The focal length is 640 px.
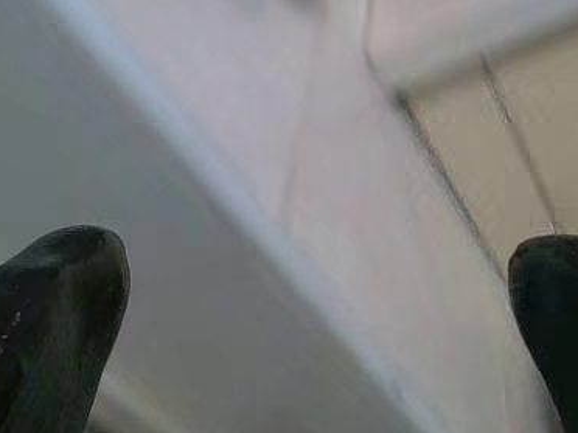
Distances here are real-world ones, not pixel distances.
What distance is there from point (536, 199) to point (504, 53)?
14.8 centimetres

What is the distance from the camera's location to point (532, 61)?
1.491 feet

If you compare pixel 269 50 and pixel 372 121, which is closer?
pixel 269 50

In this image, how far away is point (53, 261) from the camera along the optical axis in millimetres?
78

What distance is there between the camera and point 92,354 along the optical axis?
90 mm

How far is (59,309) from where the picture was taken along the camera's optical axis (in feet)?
0.241

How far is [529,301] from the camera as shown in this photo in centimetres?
9.7

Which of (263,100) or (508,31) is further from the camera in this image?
(508,31)

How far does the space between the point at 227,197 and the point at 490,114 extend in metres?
0.310

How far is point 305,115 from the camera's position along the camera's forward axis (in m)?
0.331

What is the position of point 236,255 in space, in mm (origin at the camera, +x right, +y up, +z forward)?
(-23, -17, 273)

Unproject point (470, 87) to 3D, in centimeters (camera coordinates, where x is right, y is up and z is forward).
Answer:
(13.8, 9.9, 48.0)

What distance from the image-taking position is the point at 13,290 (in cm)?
7.1

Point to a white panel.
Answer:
(149, 214)

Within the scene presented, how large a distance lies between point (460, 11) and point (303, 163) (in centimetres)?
19.9

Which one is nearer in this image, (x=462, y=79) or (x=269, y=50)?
(x=269, y=50)

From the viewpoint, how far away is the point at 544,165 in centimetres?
51.7

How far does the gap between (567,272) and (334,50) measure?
0.339 meters
